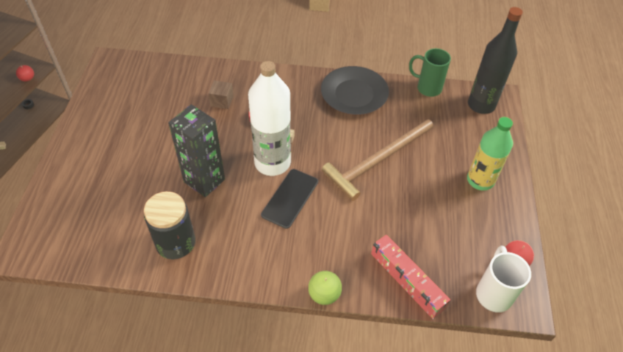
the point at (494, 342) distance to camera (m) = 2.04
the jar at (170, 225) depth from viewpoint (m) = 1.15
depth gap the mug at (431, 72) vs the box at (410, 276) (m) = 0.31
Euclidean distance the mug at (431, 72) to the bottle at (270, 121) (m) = 0.50
